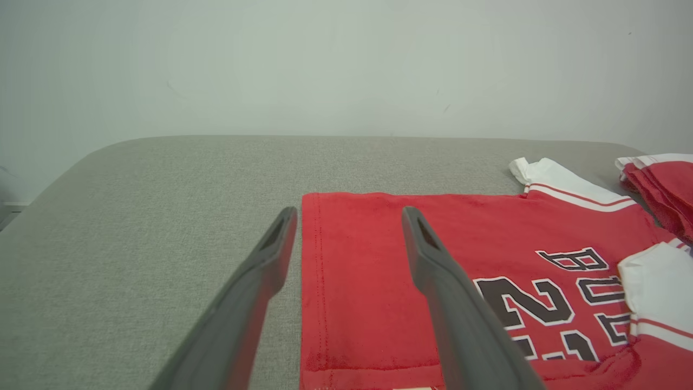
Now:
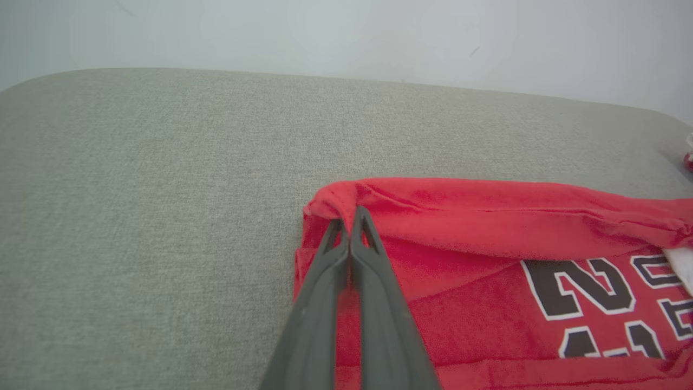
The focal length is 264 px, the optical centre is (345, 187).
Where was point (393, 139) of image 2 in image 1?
[369, 176]
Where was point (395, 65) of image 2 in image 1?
[382, 122]
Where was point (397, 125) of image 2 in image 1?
[373, 167]
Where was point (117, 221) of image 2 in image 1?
[185, 231]
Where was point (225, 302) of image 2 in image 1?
hidden
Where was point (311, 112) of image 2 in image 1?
[311, 161]
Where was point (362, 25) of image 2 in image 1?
[353, 95]
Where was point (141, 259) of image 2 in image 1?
[201, 252]
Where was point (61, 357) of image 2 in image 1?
[153, 306]
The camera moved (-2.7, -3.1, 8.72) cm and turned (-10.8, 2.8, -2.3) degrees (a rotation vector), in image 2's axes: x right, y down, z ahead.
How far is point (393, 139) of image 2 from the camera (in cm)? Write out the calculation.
In image 1: (369, 176)
Lens distortion: small
Without the rotation = (369, 176) rotated by (10.8, -2.8, 2.3) degrees = (358, 126)
Disparity in x = 358 − 393 = -35 px
Pixels from centre = 358 − 345 = 13 px
Depth = (focal length × move right − pixels from centre × move ahead) ÷ disparity = (264 × (-2.7) − 13 × 8.72) ÷ (-35) = (-712.8 − 113.36) ÷ (-35) = -826.16 ÷ (-35) = 23.6 cm
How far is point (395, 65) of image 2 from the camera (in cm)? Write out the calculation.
In image 1: (382, 122)
Lens distortion: small
Without the rotation = (382, 122) rotated by (10.8, -2.8, 2.3) degrees = (375, 68)
Disparity in x = 375 − 395 = -20 px
Pixels from centre = 375 − 345 = 30 px
Depth = (focal length × move right − pixels from centre × move ahead) ÷ disparity = (264 × (-2.7) − 30 × 8.72) ÷ (-20) = (-712.8 − 261.6) ÷ (-20) = -974.4 ÷ (-20) = 48.7 cm
